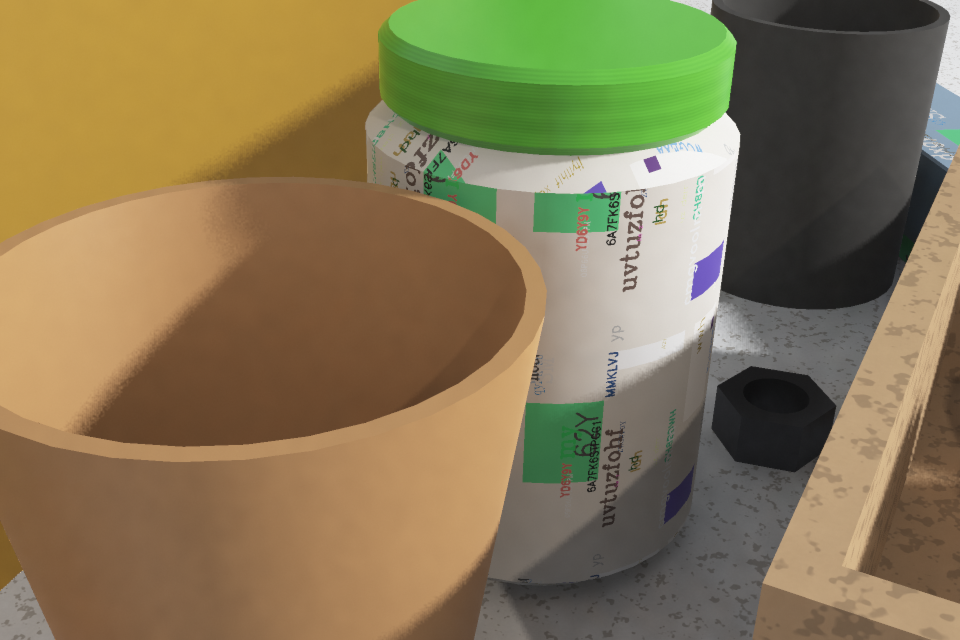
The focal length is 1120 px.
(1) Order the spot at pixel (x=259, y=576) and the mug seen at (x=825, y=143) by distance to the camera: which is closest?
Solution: In this photo, of the spot at pixel (x=259, y=576) and the mug seen at (x=825, y=143), the one closer to the camera is the spot at pixel (x=259, y=576).
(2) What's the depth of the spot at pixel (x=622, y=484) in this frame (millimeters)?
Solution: From where the picture was taken, the spot at pixel (x=622, y=484) is about 224 millimeters away.
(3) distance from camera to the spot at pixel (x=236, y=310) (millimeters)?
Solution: The estimated depth of the spot at pixel (x=236, y=310) from the camera is 207 millimeters.
